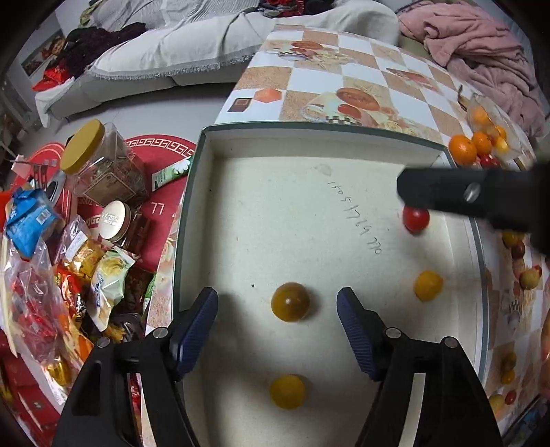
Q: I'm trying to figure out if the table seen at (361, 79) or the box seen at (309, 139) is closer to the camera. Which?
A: box
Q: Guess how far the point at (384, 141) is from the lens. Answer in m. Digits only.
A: 0.144
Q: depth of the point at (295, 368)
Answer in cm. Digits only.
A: 11.4
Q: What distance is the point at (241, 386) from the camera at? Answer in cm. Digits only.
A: 11.0
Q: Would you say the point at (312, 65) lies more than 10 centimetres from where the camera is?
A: yep
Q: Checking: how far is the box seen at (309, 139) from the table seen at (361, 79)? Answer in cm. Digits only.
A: 17.6
